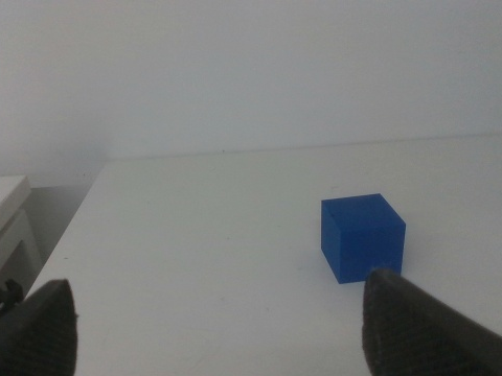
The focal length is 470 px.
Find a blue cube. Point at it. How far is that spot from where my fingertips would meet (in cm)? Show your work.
Where the fingertips would meet: pixel (223, 311), depth ≈ 11.9 cm
Blue cube: pixel (363, 237), depth ≈ 36.4 cm
Ahead = object depth - fingertip depth = 36.4 - 11.9 = 24.5 cm
Right of the fingertips ≈ 11.5 cm
Down from the fingertips ≈ 0.7 cm
Straight-line distance = √(ahead² + right² + down²) = √(24.5² + 11.5² + 0.7²) = 27.1 cm
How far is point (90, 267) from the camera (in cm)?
44.4
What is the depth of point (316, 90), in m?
0.60
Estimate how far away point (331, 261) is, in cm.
39.7
